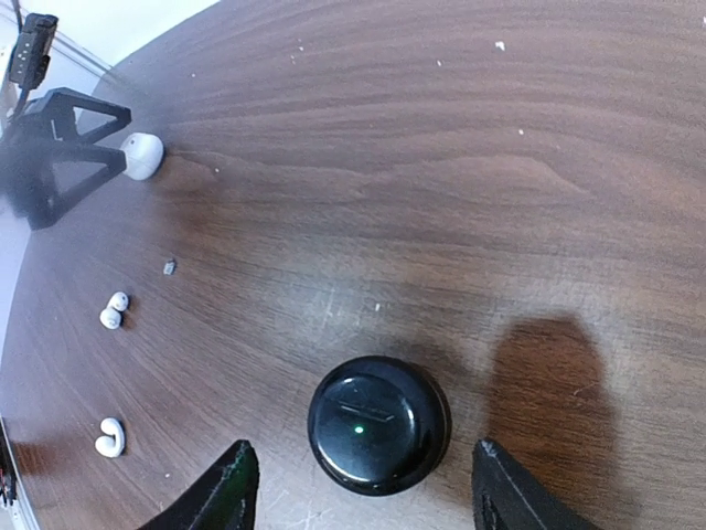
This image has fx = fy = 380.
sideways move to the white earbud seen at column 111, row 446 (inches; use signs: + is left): +6.7
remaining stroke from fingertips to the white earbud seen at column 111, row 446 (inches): 2.6
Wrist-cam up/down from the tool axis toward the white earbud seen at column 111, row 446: down
